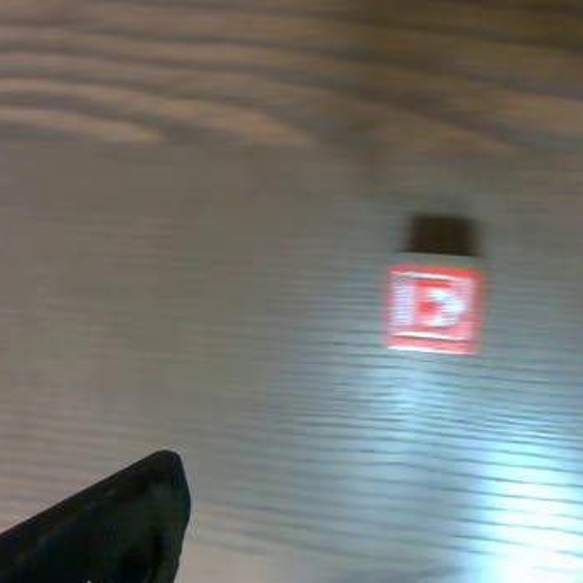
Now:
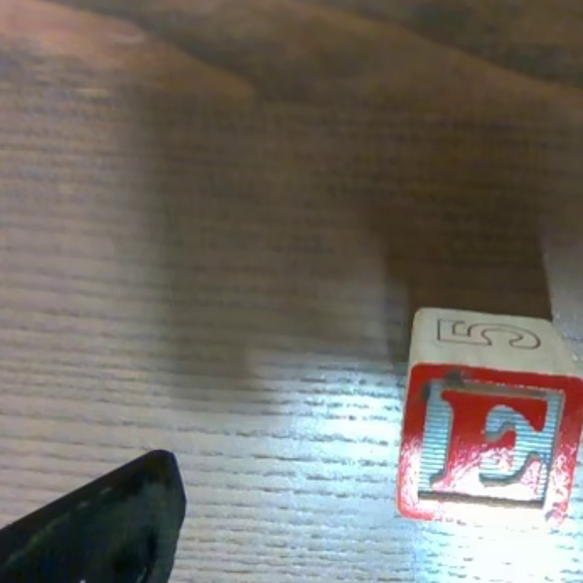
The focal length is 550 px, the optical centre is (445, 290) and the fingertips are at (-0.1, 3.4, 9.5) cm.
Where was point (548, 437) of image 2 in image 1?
[466, 304]
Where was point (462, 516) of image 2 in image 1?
[421, 345]
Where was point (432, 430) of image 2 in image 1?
[403, 302]
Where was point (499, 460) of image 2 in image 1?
[440, 317]
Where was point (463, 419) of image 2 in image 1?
[419, 296]
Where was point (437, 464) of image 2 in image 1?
[407, 319]
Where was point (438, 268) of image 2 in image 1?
[411, 231]
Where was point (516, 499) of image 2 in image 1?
[450, 339]
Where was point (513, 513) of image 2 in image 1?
[448, 346]
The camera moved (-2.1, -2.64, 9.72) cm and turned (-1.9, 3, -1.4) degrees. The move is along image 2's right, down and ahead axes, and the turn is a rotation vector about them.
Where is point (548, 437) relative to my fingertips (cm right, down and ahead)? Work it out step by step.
Match in image 1: (466, 304)
Lens distortion: small
With the camera's turn undone = (466, 304) rotated by (1.9, -3, 1.4) degrees = (437, 286)
Disparity in y = 286 - 437 = -151 px
Pixels from centre = 286 - 290 = -4 px
Depth = (focal length * move down - pixels from centre * move ahead) / disparity = (550 * (-2.64) - (-4) * 9.72) / (-151) = (-1452 - (-38.88)) / (-151) = -1413.12 / (-151) = 9.4 cm
Right of the camera = (x - centre x) * depth / focal length = (548 - 445) * 9.4 / 550 = 1.8 cm
Down from the camera = (y - centre y) * depth / focal length = (437 - 290) * 9.4 / 550 = 2.5 cm
Offset = (right, down, depth) - fingertips = (1.8, 2.5, 9.4) - (-0.1, 3.4, 9.5) = (1.9, -0.9, -0.1) cm
Would the fingertips close on that exact spot? yes
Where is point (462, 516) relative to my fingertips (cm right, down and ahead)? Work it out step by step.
Match in image 1: (421, 345)
Lens distortion: small
With the camera's turn undone = (421, 345) rotated by (1.9, -3, 1.4) degrees = (391, 326)
Disparity in y = 326 - 516 = -190 px
Pixels from centre = 326 - 290 = 36 px
Depth = (focal length * move down - pixels from centre * move ahead) / disparity = (550 * (-2.64) - 36 * 9.72) / (-190) = (-1452 - 349.92) / (-190) = -1801.92 / (-190) = 9.5 cm
Right of the camera = (x - centre x) * depth / focal length = (462 - 445) * 9.5 / 550 = 0.3 cm
Down from the camera = (y - centre y) * depth / focal length = (516 - 290) * 9.5 / 550 = 3.9 cm
Offset = (right, down, depth) - fingertips = (0.3, 3.9, 9.5) - (-0.1, 3.4, 9.5) = (0.4, 0.5, 0.0) cm
Would the fingertips close on that exact spot? yes
